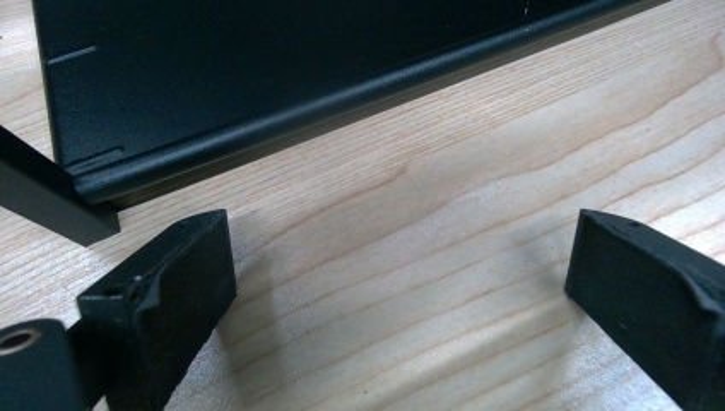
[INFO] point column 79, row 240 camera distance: 12.9 cm
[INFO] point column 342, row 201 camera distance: 13.8 cm
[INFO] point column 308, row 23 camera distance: 15.3 cm
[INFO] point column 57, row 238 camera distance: 13.3 cm
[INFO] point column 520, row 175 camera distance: 14.1 cm
